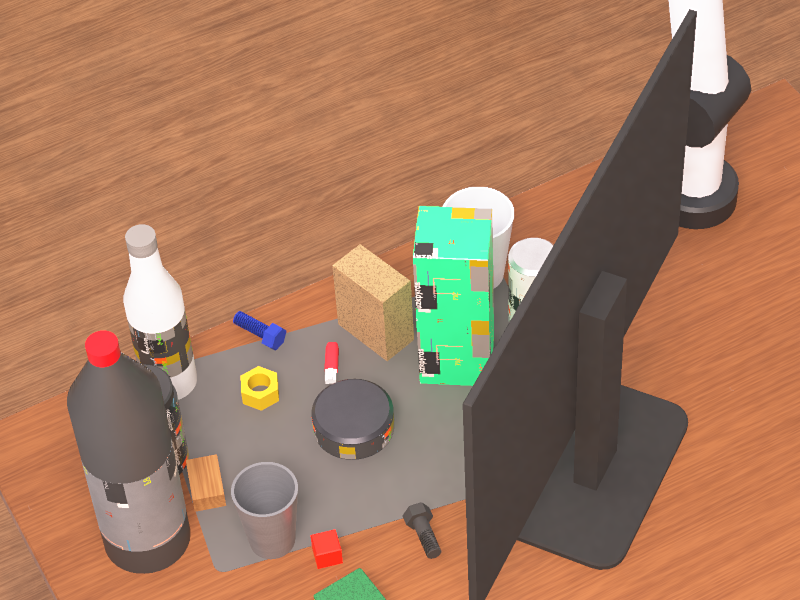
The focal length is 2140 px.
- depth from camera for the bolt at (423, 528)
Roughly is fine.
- Around 2.1 meters.
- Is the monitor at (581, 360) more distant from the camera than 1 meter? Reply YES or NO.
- YES.
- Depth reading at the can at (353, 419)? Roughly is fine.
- Around 2.2 meters.
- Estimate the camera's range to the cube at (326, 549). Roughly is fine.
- Around 2.1 meters.
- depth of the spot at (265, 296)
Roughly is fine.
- Around 3.4 meters.
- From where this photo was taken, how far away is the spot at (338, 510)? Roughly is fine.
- Around 2.2 meters.
